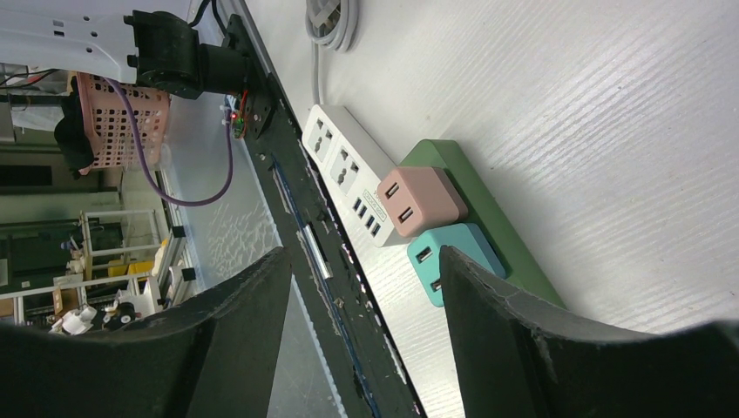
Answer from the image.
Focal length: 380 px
From the gripper's fingertips, what is the position of the green power strip, in cm? Axes: x forward, y left, z up.
[11.0, -5.0, 5.6]
Relative to the camera, where is the teal plug? Axes are x forward, y left, z up; units are cm.
[21.8, -5.4, -1.5]
